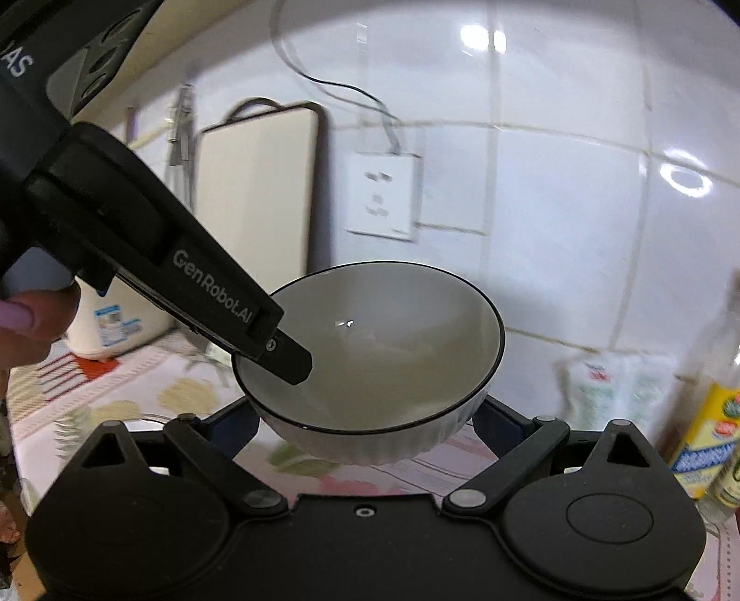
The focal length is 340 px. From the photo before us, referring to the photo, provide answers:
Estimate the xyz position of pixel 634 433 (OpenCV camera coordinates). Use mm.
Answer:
(73, 35, 69)

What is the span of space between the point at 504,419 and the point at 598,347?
263 millimetres

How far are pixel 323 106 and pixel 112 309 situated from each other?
0.45 meters

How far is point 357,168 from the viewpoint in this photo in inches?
14.65

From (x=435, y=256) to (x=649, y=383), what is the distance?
26.3 cm

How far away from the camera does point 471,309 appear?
153mm

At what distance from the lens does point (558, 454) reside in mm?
76

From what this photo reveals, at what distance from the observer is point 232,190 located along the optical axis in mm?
456

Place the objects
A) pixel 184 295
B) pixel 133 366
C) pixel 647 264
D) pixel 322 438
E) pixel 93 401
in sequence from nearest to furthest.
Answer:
1. pixel 184 295
2. pixel 322 438
3. pixel 647 264
4. pixel 93 401
5. pixel 133 366

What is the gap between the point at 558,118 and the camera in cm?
25.0

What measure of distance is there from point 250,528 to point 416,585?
0.03 meters

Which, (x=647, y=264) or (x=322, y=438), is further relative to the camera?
(x=647, y=264)

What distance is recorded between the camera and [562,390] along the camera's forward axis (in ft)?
1.05

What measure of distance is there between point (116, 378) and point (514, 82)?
2.125ft

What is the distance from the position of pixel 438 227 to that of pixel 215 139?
37.9 cm

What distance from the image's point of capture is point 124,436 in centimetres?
6.7

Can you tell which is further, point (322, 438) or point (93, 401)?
point (93, 401)

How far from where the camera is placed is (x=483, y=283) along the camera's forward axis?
13.44 inches

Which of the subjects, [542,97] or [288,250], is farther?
[288,250]

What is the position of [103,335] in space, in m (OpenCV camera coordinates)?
(-0.442, 0.050, 0.444)

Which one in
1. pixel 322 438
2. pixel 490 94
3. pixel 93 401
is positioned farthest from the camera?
pixel 93 401

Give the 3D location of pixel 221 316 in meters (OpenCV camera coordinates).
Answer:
(-0.040, 0.004, 0.088)

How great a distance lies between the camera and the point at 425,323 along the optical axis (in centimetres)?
17.1
